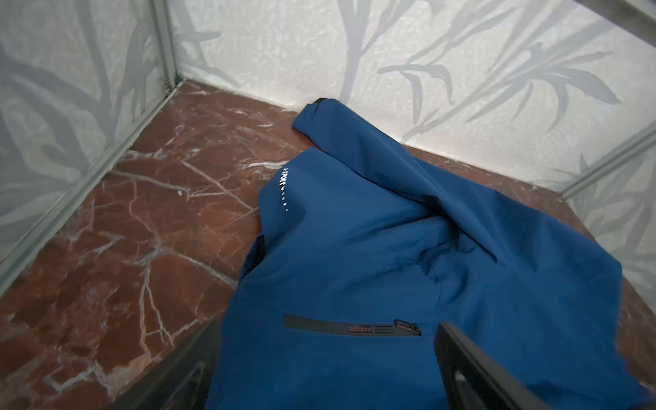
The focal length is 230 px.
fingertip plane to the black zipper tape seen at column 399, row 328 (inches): 5.3
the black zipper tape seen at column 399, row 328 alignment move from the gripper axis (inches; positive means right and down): [3.8, 7.0]
